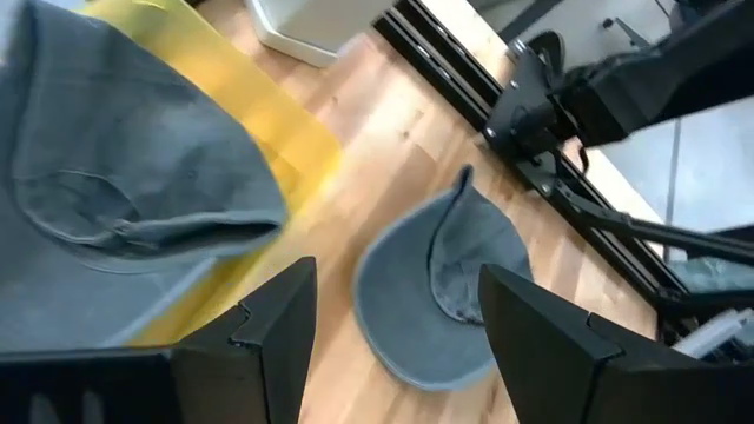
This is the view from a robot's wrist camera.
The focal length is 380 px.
the grey hat located at (417, 275) distance (gripper tips) (cm):
27.2
